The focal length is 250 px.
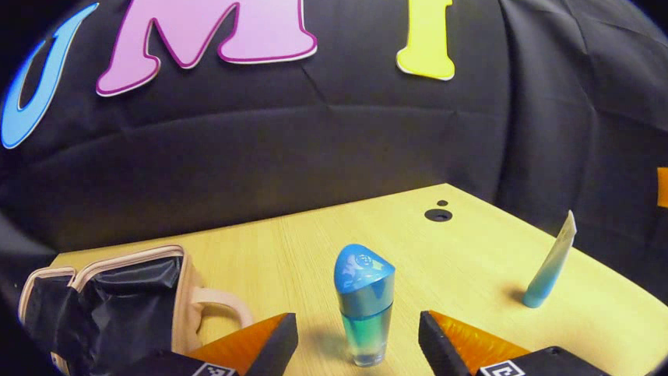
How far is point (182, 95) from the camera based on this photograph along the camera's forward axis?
0.30 meters

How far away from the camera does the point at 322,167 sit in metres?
0.45

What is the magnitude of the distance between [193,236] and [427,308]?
433 mm

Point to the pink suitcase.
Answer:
[116,300]

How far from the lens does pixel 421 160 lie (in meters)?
0.50

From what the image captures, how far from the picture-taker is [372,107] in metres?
0.41

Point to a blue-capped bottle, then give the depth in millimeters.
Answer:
(364, 305), 113 millimeters

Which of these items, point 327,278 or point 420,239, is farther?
point 420,239

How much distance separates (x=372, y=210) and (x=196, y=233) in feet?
1.17

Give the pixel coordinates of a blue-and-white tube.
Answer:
(550, 263)

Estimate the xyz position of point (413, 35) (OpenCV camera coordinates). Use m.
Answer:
(0.135, -0.321, 0.358)

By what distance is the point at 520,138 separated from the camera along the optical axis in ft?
1.68

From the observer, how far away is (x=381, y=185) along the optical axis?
509mm

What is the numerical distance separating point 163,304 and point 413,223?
0.42m

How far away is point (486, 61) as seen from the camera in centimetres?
42.5

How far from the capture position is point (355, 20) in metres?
0.32

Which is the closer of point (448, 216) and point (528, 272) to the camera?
point (528, 272)

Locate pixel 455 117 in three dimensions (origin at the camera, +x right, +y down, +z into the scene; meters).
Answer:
(0.255, -0.176, 0.470)

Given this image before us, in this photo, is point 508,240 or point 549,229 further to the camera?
point 549,229

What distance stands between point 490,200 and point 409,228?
396 mm
